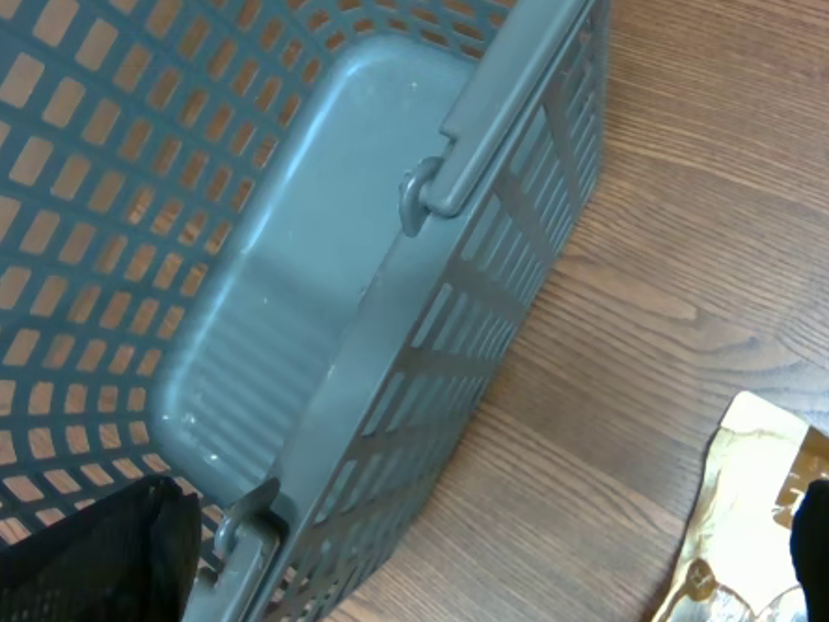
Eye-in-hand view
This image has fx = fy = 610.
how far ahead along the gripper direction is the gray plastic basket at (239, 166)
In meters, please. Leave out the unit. 0.364
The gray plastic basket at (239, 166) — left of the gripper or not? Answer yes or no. Yes.
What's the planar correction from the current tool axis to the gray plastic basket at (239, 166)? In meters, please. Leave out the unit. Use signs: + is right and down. -0.175, 0.033
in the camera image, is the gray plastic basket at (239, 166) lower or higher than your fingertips Higher.
